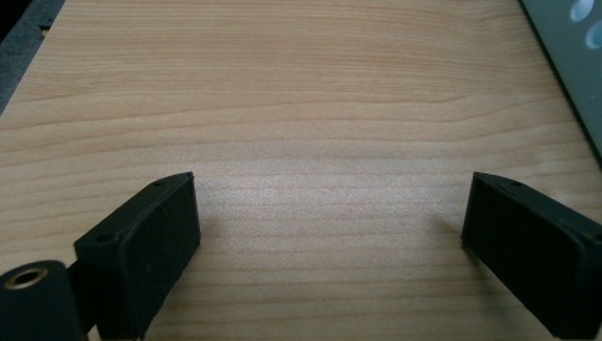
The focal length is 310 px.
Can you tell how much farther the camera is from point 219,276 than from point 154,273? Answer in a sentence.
I'd say 1.2 in.
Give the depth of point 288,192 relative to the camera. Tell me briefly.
About 4.3 in.
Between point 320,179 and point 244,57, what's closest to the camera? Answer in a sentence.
That would be point 320,179.
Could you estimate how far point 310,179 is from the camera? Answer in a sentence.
That's 4.4 in.
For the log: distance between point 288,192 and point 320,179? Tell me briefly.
Looks like 0.5 in.
